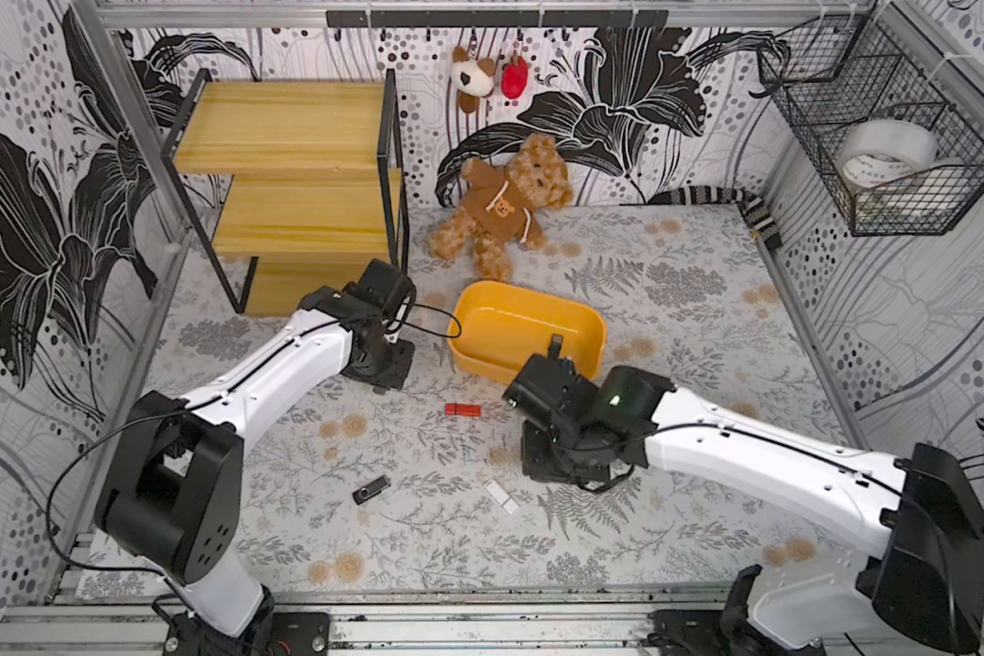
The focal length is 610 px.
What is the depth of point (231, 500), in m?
0.488
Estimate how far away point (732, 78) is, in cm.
105.8
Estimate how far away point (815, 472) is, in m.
0.459
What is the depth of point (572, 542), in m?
0.833
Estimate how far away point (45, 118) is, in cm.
84.4
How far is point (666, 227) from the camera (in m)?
1.214
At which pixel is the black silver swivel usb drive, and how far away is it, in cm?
(380, 484), 88.2 cm
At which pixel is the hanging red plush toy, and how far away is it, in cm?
(514, 75), 96.0 cm
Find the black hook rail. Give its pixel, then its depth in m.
(334, 18), 0.919 m
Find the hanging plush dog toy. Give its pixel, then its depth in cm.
(474, 79), 96.2 cm
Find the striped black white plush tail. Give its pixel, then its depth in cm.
(758, 211), 122.9 cm
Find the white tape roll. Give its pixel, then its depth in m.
(881, 150), 0.729 m
